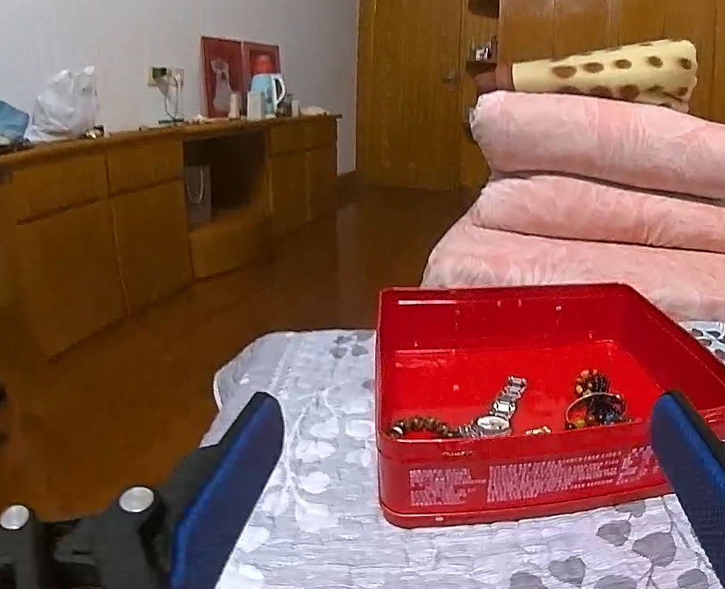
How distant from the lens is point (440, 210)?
10.592 feet

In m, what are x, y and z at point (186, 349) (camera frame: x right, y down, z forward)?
(-0.570, 0.178, 1.516)

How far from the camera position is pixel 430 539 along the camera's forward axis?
26.3cm

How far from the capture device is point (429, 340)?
472 mm

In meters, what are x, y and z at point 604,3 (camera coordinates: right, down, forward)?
(1.549, -1.970, 2.605)

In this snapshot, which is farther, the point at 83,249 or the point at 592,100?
the point at 83,249

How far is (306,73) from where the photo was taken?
10.691ft

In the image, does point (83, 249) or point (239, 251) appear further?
point (239, 251)

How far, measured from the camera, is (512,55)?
299.0 centimetres

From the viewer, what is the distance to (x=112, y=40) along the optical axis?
175.1cm

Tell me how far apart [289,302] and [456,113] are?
8.359 ft

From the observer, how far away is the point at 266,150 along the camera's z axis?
7.434 ft

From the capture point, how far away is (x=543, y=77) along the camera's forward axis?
957 mm

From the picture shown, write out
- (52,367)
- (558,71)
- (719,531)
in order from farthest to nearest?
(52,367) → (558,71) → (719,531)

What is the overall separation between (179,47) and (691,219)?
2330 mm

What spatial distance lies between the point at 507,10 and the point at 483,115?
2551mm

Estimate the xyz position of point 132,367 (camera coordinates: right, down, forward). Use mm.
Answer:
(-717, 229, 1396)

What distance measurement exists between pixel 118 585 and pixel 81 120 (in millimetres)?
1722

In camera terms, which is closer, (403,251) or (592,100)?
(592,100)

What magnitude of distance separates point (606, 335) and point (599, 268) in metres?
0.445

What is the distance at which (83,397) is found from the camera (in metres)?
1.253

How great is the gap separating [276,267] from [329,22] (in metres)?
2.264

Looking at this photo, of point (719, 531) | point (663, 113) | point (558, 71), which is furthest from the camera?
point (558, 71)
